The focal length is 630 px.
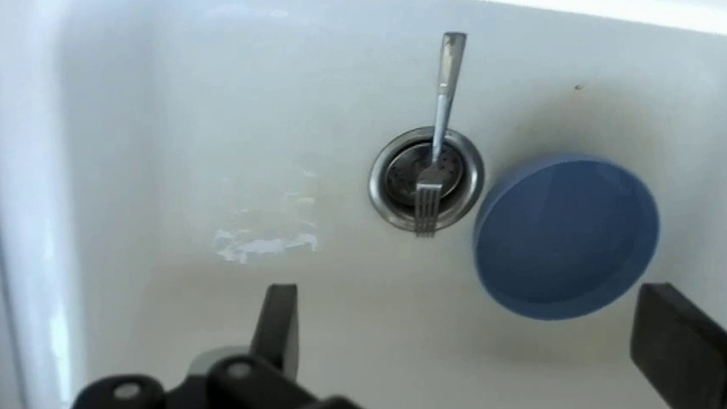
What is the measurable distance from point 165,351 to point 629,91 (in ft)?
1.731

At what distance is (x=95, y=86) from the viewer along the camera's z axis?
0.401 meters

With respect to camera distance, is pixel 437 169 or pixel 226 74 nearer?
pixel 226 74

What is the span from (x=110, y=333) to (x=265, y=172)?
0.663 feet

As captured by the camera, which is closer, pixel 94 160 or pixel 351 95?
pixel 94 160

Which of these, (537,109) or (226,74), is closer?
(226,74)

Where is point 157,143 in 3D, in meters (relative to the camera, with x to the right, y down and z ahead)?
(-0.184, -0.054, 0.556)

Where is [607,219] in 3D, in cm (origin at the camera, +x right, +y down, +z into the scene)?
(24.2, 1.6, 62.9)

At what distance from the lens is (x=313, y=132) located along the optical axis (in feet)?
1.934

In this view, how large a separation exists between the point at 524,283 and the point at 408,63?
25.4 centimetres

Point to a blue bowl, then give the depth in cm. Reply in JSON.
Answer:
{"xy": [564, 238], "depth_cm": 64.8}

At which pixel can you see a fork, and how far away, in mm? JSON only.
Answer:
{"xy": [440, 128], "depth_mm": 611}

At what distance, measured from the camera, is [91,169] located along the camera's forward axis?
41.5 cm

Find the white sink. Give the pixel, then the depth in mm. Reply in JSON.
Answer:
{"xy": [245, 135], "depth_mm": 577}

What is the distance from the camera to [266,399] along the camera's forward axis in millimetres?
105

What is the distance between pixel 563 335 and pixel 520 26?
0.361 metres

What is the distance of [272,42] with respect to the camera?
54.2 centimetres

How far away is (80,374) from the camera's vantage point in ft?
1.443

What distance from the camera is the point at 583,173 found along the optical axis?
60.8 centimetres

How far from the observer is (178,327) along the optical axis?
640 mm
